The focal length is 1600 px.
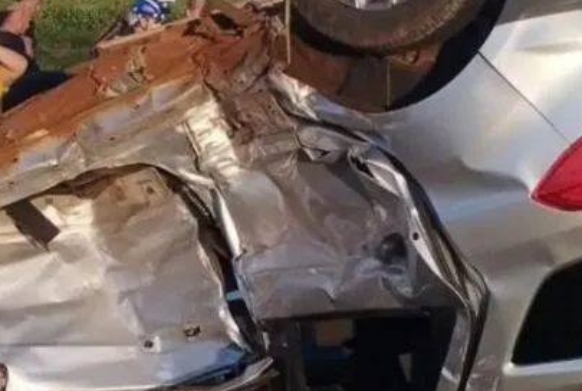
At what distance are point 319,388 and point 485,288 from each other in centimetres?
114

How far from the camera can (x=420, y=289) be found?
14.7 feet

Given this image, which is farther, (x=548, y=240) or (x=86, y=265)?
(x=86, y=265)

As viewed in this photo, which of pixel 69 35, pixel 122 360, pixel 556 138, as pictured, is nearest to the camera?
pixel 556 138

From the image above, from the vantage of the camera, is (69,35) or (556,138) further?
(69,35)

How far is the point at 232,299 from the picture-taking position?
205 inches

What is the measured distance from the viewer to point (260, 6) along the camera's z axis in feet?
15.4

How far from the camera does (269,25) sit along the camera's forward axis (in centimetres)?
468

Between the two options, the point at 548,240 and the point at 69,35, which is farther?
the point at 69,35

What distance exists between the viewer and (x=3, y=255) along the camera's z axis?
5.28 meters

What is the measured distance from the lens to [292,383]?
15.4ft

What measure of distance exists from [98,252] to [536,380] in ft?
5.52

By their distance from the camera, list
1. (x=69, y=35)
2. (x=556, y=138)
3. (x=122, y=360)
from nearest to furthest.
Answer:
1. (x=556, y=138)
2. (x=122, y=360)
3. (x=69, y=35)

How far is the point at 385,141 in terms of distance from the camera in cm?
441

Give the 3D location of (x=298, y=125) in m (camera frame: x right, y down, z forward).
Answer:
(0.02, -0.20, 4.66)

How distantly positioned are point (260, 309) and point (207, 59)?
2.46 ft

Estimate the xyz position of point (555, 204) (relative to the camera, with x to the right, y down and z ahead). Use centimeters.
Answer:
(68, 2, 419)

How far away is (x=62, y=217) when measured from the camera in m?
5.32

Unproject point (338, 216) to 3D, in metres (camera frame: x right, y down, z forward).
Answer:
(0.14, 0.06, 4.79)

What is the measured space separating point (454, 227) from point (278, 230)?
26.4 inches

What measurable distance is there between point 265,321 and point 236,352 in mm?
444

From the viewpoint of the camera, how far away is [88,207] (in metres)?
5.34

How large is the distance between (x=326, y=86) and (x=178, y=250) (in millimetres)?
971
